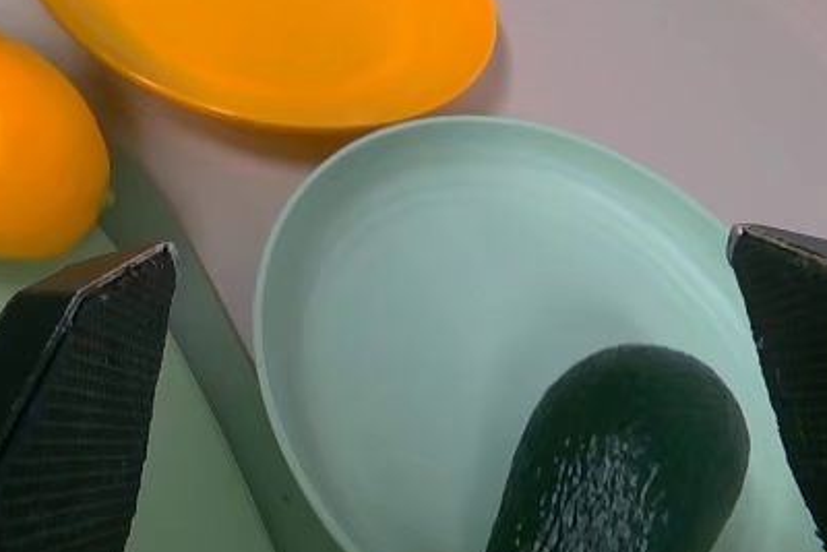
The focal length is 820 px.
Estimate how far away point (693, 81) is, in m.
0.400
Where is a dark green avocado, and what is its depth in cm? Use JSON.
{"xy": [619, 495], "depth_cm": 19.9}
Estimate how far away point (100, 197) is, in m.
0.230
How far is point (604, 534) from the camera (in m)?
0.195
